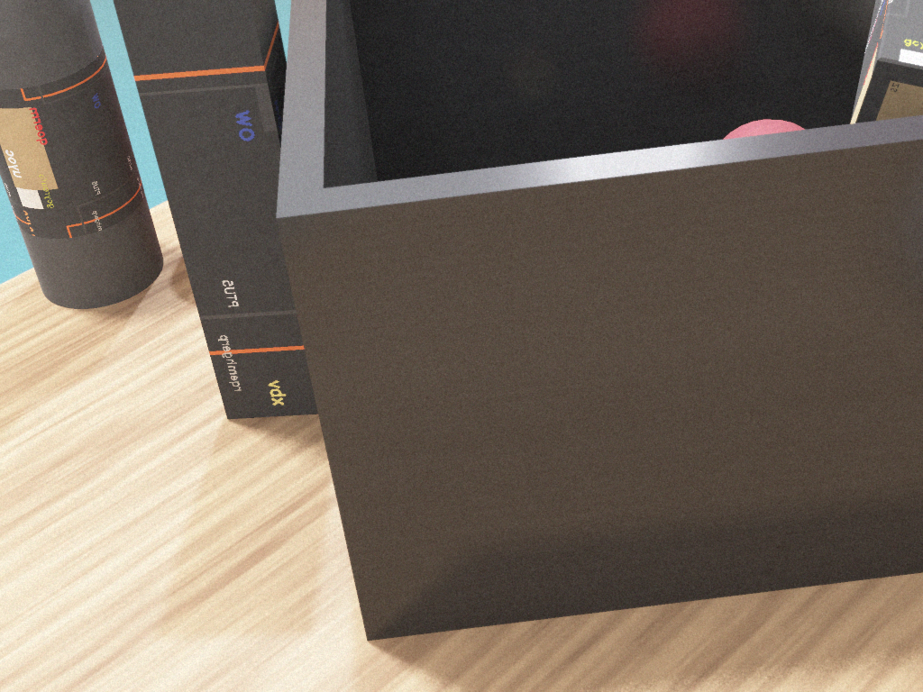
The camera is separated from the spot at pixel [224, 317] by 50.9 cm.
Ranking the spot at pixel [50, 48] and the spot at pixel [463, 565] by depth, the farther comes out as the spot at pixel [50, 48].
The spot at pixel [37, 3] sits 53.4 cm from the camera.
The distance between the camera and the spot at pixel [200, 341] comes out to 58.8 cm.
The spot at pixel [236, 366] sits 52.4 cm from the camera.
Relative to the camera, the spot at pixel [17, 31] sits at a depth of 53.3 cm.
